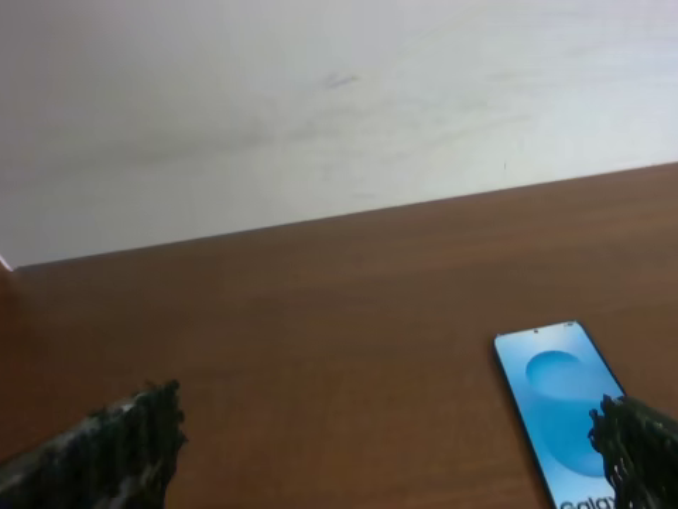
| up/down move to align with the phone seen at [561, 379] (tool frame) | Down 159 mm |
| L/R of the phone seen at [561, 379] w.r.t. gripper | Right |
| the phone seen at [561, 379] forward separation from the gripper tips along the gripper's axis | 193 mm |
